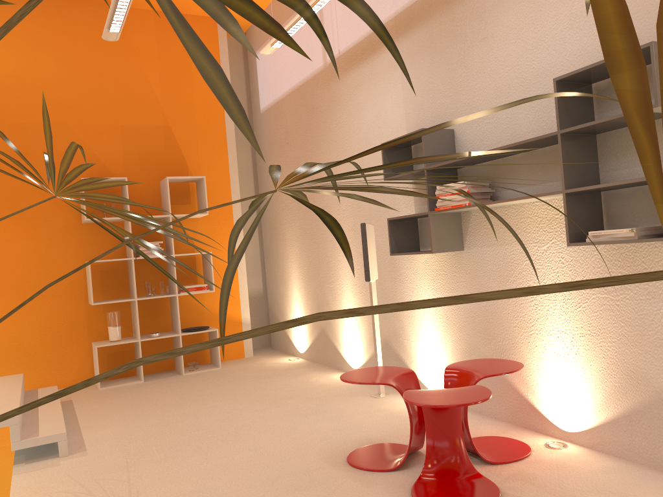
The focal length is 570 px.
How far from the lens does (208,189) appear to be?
250 inches

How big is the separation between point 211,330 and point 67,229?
68.4 inches

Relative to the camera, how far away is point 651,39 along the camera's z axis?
8.25 ft

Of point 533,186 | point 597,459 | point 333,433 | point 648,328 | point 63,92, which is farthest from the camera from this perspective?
point 63,92

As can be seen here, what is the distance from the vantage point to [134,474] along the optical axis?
3.13 metres

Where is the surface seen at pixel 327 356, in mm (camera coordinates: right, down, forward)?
(-35, 1056, 5592)

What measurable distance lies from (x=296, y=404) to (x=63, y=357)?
2.71m

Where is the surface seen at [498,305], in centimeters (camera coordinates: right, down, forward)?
(101, 35, 347)

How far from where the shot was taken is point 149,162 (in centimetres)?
607

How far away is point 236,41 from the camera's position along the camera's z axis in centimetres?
709

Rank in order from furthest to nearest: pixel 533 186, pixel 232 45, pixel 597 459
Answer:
1. pixel 232 45
2. pixel 533 186
3. pixel 597 459

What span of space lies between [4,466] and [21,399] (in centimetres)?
180

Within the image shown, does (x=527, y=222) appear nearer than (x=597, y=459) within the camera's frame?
No

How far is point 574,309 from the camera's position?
9.77ft

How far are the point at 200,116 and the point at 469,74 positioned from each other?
143 inches

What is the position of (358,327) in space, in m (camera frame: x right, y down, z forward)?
(0.23, 0.69, 5.01)

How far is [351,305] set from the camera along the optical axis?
509 centimetres

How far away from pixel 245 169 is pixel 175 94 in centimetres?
127

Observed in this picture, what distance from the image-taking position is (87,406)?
15.7 ft

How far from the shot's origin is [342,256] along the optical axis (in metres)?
5.17

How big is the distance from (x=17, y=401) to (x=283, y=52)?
13.4 feet

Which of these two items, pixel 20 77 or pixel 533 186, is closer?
pixel 533 186
